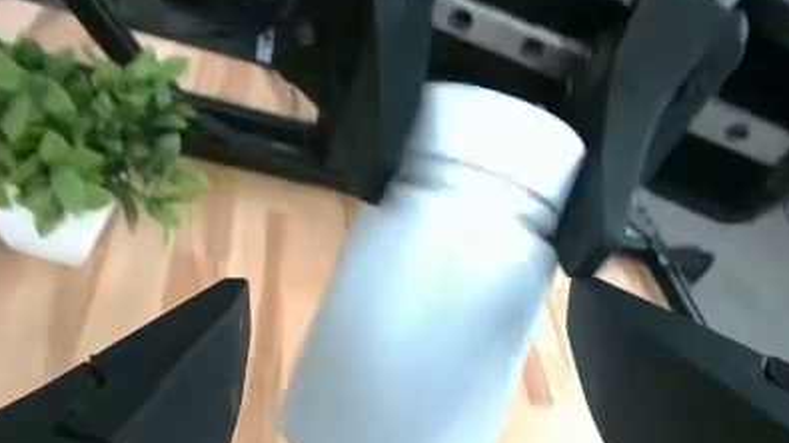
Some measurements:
Straight-line distance, gripper fingertips to the small green plant at (50, 132)?
Answer: 27.5 centimeters
Q: how far are the fingertips from the bottle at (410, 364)?
Answer: 0.9 centimeters
